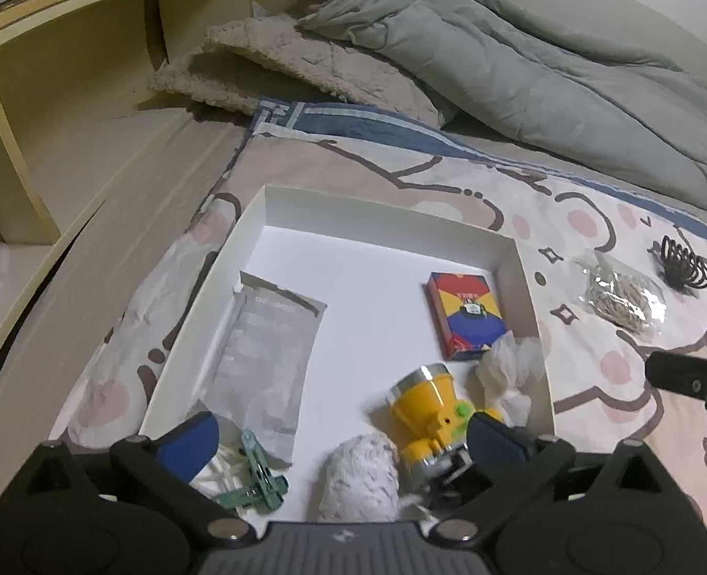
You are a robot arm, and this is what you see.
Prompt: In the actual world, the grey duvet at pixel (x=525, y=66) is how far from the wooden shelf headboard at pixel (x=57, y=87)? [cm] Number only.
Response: 89.7

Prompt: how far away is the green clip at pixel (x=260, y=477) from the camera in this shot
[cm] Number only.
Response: 21.8

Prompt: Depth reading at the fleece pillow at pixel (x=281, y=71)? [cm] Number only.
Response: 54.2

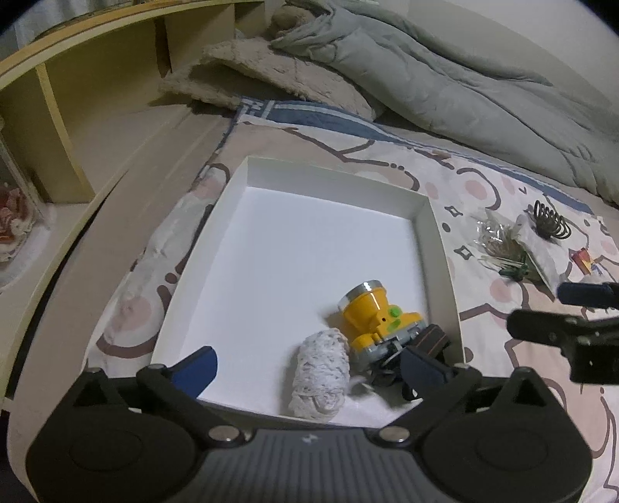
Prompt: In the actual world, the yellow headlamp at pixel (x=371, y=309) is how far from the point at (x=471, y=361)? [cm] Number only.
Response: 14.5

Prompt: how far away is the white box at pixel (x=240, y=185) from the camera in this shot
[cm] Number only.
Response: 37.8

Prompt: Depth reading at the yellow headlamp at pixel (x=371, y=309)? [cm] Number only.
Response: 26.2

